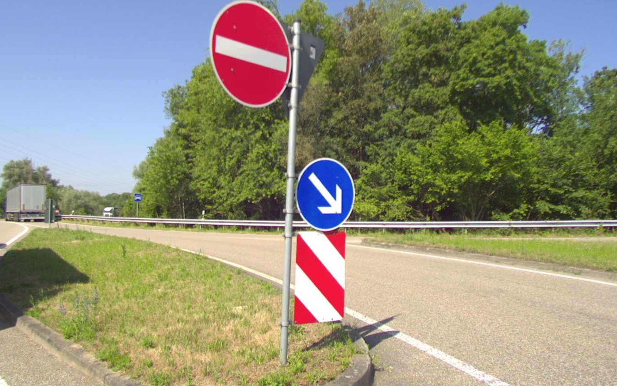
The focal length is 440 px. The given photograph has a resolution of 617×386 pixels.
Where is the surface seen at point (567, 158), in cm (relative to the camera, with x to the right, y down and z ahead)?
(1546, -200, 2806)

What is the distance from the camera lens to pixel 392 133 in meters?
36.1

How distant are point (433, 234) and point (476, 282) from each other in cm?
688

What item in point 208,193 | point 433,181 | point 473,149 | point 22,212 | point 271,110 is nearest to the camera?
point 473,149

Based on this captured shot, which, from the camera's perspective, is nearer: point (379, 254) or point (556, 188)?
point (379, 254)

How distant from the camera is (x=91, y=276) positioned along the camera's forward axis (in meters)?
8.04

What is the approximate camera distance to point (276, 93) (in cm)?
359

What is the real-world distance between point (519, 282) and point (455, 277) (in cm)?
110

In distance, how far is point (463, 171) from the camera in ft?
90.1

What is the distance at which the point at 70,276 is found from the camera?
812 centimetres

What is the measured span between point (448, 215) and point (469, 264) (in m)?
26.6

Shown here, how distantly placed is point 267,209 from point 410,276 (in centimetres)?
2830

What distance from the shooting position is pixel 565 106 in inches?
1767

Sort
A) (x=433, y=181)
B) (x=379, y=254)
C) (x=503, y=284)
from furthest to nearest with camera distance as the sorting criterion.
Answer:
(x=433, y=181) → (x=379, y=254) → (x=503, y=284)

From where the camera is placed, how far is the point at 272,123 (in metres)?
33.3

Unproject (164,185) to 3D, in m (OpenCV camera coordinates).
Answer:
(-12.69, -0.65, 38.14)

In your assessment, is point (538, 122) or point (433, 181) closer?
point (433, 181)

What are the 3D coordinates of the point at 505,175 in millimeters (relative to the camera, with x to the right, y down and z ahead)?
(12976, -1112, 30630)

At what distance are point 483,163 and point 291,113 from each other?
13.9 meters

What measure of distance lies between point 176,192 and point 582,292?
127ft

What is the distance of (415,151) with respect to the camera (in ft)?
112

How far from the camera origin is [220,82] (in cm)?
283

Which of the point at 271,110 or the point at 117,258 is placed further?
the point at 271,110
